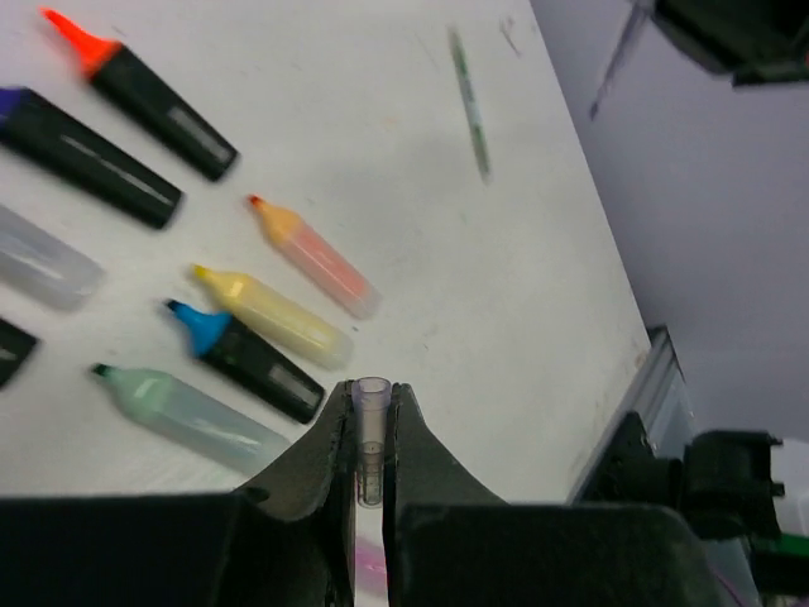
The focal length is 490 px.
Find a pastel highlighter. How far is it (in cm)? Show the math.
Location: (293, 237)
Edge pixels: (250, 196), (372, 312)
Size in the image = sqrt((372 - 250)^2 + (312 - 196)^2) = 168 px
Physical size ≈ 10.4 cm
Distance = focal length * physical size / size in the image = 490 * 10.4 / 168 = 30.3 cm
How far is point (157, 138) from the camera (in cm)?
24.9
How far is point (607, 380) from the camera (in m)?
0.570
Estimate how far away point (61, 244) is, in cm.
20.2
